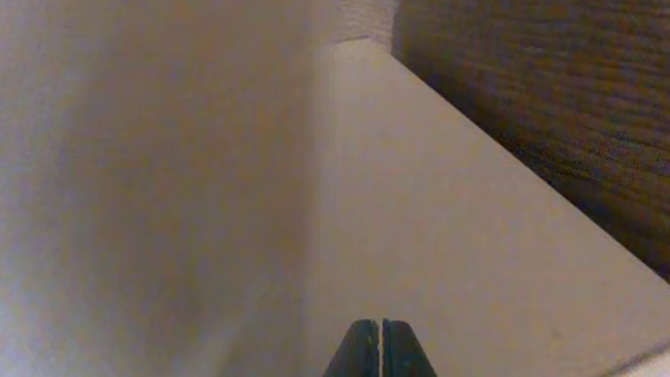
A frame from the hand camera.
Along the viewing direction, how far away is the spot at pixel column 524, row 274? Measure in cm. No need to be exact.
12
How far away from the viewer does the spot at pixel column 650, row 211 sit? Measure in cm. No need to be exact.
13
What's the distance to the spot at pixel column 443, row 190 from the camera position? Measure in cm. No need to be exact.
15
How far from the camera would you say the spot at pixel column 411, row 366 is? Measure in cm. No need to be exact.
7
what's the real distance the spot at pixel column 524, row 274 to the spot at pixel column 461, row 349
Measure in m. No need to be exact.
0.03
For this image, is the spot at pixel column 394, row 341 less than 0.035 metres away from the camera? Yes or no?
No
